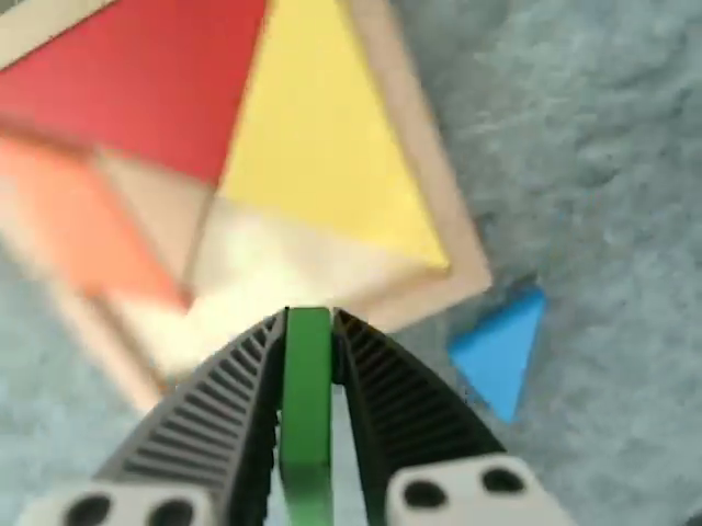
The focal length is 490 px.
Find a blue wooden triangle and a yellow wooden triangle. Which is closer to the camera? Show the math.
Blue wooden triangle: pixel (499, 345), depth ≈ 16.1 cm
Yellow wooden triangle: pixel (324, 153), depth ≈ 13.8 cm
Compare the depths: 13.8 < 16.1
Answer: yellow wooden triangle
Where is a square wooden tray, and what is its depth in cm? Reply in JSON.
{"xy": [465, 264], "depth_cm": 15.1}
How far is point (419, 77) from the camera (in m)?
0.139
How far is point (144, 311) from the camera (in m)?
0.165
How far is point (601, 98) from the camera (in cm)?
14.0
